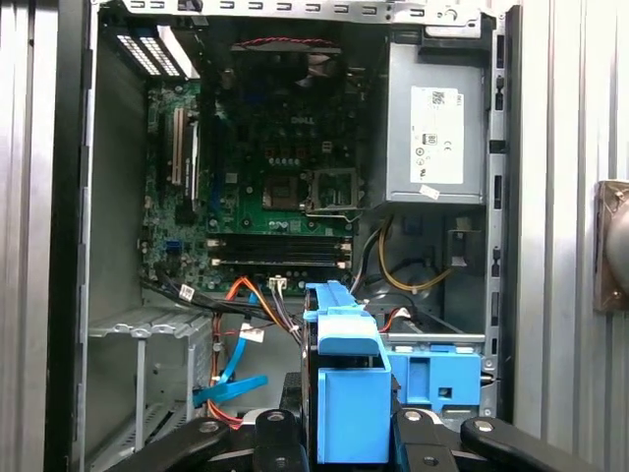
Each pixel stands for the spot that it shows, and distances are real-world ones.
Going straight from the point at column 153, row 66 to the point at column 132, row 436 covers 380 millimetres.
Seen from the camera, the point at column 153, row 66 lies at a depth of 419 millimetres.
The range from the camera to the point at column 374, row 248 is 459 millimetres.
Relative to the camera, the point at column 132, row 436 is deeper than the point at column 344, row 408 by 263 millimetres.
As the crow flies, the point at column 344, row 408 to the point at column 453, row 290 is 335 millimetres.
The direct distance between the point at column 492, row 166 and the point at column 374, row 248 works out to 180 millimetres.
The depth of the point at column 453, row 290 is 414 millimetres.
